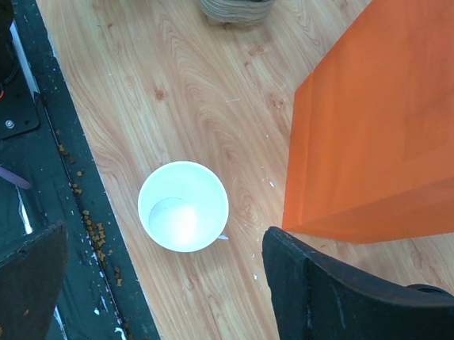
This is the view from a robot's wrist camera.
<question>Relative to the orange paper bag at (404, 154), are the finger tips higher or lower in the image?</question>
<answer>In the image, the finger tips appear lower than the orange paper bag at (404, 154).</answer>
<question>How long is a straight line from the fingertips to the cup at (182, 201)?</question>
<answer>It's 28.8 cm.</answer>
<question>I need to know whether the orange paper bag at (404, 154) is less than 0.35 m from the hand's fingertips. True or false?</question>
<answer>true</answer>
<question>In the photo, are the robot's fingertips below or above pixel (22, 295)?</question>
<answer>In the photo, the robot's fingertips are above pixel (22, 295).</answer>
